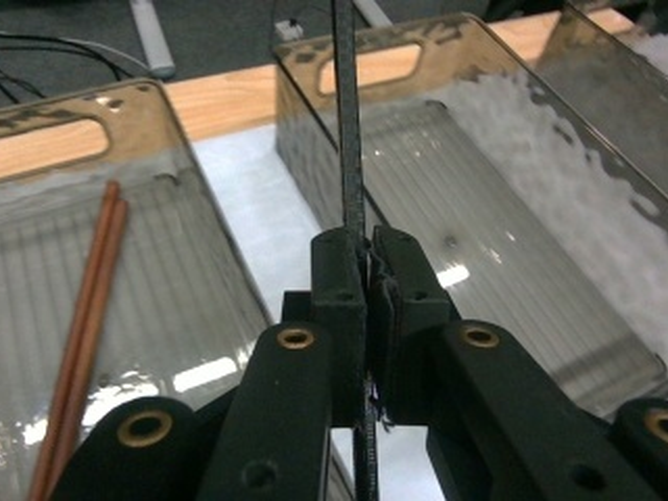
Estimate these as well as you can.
[request] the black chopstick at (351, 147) further than 0.2 m from cam
Yes or no?
[reply] No
[request] Is distance camera to the spot at pixel (589, 249) smaller than 0.19 m? Yes or no?
[reply] No
[request] How far away from the viewer does the spot at pixel (299, 165) sit?
[reply] 0.296 m
[request] What's the range from the camera to the spot at pixel (431, 230)?
[reply] 0.308 m
[request] Say the depth of the spot at pixel (251, 65).
[reply] 1.363 m
